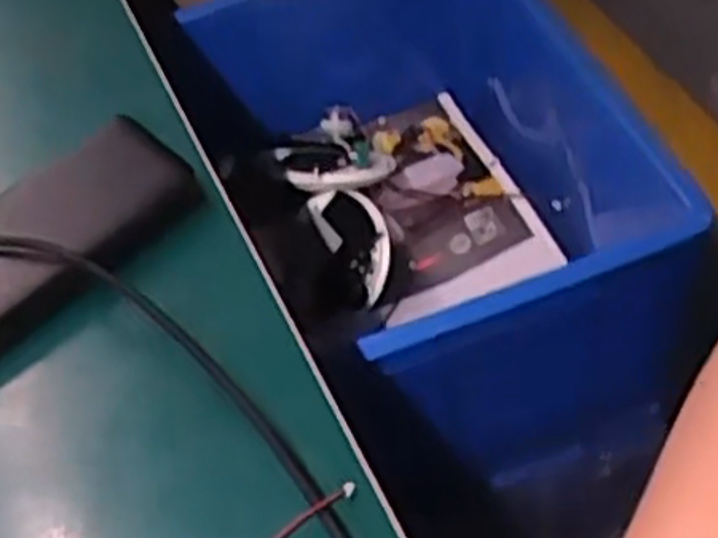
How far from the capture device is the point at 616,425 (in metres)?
0.92

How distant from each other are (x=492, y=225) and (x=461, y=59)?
0.18 m

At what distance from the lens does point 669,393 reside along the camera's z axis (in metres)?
0.92

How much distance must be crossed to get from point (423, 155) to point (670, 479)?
0.66m

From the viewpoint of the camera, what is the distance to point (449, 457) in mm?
898

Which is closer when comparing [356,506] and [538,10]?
[356,506]

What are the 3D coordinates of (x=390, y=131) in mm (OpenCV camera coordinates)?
(31, -139, 1057)

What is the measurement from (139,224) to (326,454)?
0.15 metres

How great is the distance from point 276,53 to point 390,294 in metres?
0.28

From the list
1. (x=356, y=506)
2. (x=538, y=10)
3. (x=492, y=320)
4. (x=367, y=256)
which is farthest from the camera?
(x=538, y=10)

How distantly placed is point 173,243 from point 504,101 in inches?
24.24

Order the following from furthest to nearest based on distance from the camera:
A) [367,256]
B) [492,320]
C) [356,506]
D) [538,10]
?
[538,10]
[367,256]
[492,320]
[356,506]

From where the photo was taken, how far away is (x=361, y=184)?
961 millimetres

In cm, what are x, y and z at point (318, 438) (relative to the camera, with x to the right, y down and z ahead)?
(-2.0, 7.8, 49.4)

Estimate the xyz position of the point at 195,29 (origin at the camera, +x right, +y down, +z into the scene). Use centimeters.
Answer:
(-15.0, -22.0, 94.4)

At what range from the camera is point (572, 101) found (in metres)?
1.03

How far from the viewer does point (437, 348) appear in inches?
27.93

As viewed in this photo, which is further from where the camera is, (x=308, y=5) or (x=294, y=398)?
(x=308, y=5)

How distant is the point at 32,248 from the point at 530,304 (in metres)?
0.34

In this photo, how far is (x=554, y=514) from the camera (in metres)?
0.94

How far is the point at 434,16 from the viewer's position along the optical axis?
0.98m

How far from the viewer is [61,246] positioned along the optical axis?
0.52 m
